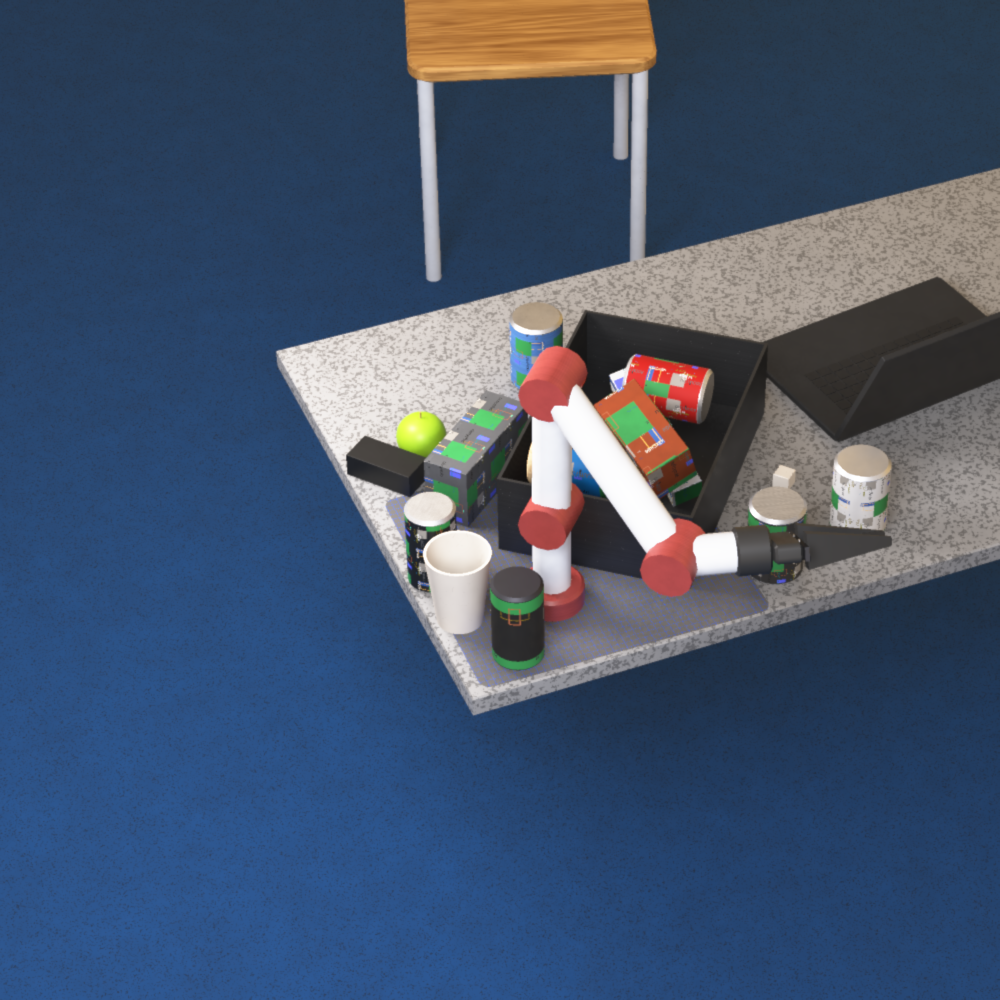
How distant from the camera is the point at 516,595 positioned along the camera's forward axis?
3.35m

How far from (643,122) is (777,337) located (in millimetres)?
1096

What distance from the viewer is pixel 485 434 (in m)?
3.64

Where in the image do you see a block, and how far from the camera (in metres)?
(784,477), 3.666 metres

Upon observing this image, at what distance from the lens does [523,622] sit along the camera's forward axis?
11.055 ft

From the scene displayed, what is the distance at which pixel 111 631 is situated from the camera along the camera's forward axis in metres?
4.40

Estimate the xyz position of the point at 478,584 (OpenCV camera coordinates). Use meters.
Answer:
(-0.027, 0.105, 3.424)

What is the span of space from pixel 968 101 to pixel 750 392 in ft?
6.82

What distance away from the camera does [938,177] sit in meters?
5.34

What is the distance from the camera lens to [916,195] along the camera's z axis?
4204 mm

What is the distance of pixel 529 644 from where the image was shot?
339.7cm

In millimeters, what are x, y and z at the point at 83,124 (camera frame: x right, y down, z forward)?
(-840, -757, 5548)

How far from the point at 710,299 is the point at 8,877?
52.18 inches

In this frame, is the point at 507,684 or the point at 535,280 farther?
the point at 535,280

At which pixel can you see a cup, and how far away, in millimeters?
[458,579], 3403 millimeters

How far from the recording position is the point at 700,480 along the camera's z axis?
3.63 meters

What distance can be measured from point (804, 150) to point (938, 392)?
1.73m

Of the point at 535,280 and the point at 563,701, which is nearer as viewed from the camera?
the point at 563,701

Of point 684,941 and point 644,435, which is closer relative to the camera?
point 644,435
